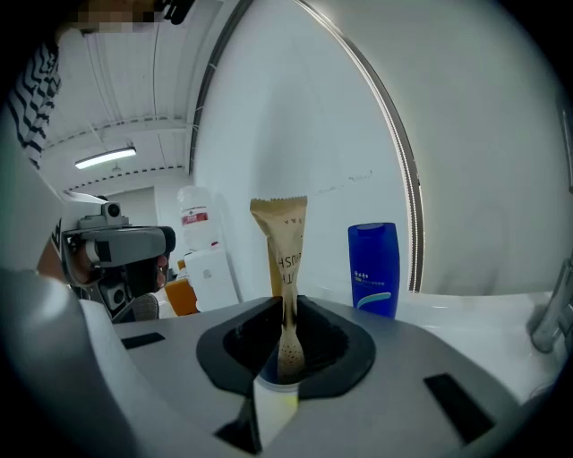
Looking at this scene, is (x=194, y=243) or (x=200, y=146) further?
(x=200, y=146)

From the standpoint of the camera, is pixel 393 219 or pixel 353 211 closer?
pixel 393 219

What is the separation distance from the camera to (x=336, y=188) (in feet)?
0.77

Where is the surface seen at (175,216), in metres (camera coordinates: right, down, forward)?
(-2.834, -0.261, 2.842)

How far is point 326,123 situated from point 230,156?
1.925 feet

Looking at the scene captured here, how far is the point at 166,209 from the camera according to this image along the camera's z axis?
8.935 ft

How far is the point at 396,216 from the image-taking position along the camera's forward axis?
16.5 centimetres

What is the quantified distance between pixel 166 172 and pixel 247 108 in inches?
151.27

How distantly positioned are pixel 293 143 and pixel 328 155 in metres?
0.11

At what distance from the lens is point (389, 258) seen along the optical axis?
108 mm

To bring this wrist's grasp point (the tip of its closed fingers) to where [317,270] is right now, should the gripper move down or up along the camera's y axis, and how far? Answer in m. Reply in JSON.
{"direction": "down", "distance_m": 0.049}

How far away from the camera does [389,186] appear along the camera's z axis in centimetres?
16.4

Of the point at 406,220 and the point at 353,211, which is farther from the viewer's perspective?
the point at 353,211

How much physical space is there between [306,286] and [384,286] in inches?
10.06

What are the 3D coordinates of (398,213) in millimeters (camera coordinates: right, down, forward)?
(160, -20, 162)

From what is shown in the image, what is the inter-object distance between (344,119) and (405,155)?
0.12 metres

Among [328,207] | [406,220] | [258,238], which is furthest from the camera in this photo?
[258,238]

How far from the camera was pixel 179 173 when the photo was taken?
9.435 feet

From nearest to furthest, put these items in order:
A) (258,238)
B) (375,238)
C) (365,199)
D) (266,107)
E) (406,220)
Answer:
(375,238) → (406,220) → (365,199) → (266,107) → (258,238)

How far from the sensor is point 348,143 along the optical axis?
196mm

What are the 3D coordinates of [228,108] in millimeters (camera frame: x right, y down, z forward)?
(-336, -682, 592)

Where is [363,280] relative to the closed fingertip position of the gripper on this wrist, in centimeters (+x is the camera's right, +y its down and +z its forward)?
(8.6, 0.2, 1.8)

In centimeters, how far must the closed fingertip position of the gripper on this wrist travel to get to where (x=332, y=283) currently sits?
21.1

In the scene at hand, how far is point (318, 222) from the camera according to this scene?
0.28 metres

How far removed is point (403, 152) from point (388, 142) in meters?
0.03

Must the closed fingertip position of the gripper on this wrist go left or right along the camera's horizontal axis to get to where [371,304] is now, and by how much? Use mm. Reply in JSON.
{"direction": "right", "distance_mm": 98}

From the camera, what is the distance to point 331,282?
277mm
